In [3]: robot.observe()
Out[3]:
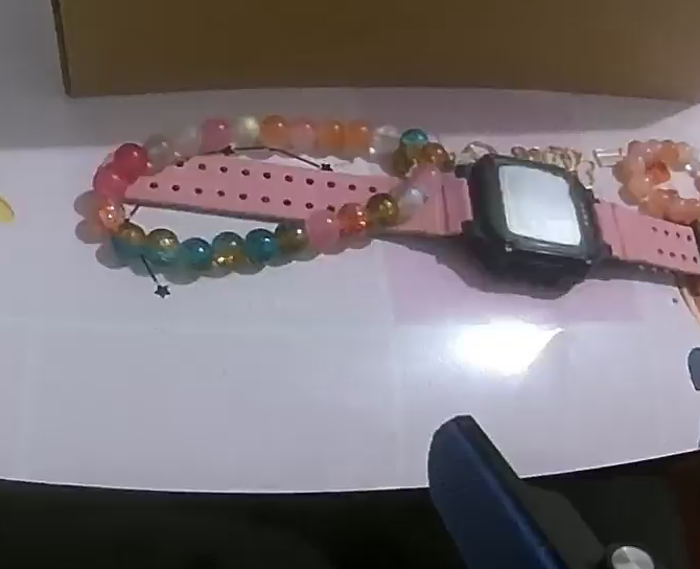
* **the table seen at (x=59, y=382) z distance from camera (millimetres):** 147
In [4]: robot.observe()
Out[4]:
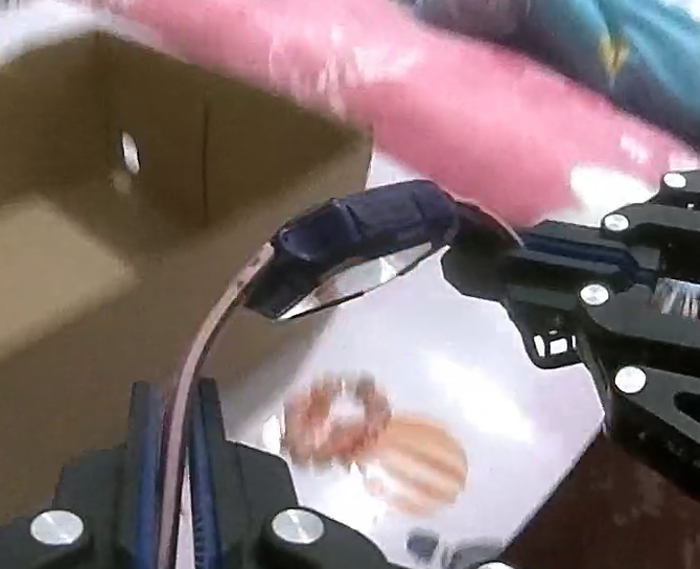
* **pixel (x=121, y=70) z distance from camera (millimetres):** 383
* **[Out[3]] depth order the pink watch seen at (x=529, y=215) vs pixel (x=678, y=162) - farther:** pixel (x=678, y=162)
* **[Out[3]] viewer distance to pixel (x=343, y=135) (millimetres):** 203
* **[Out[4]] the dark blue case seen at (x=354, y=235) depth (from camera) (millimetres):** 137
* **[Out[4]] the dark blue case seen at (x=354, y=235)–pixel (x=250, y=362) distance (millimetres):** 191
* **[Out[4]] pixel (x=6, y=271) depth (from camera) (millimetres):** 334
